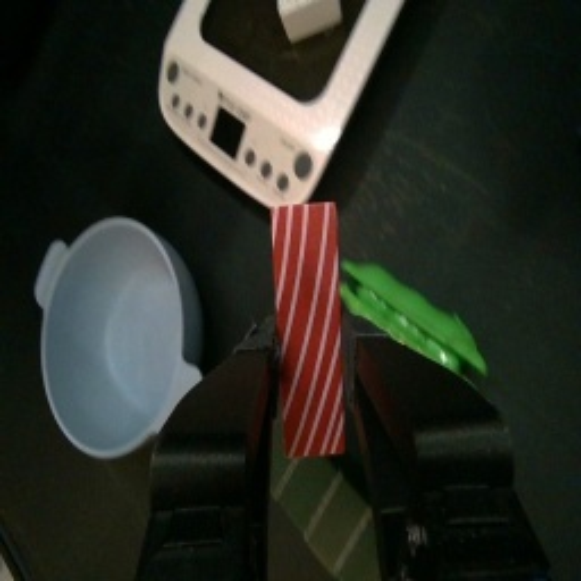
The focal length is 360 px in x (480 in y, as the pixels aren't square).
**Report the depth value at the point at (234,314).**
Roughly 11 inches.

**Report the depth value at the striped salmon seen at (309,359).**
Roughly 5 inches.

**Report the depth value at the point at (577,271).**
Roughly 9 inches.

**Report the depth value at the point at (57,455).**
Roughly 13 inches.

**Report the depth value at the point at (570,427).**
Roughly 8 inches.

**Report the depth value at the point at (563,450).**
Roughly 8 inches.

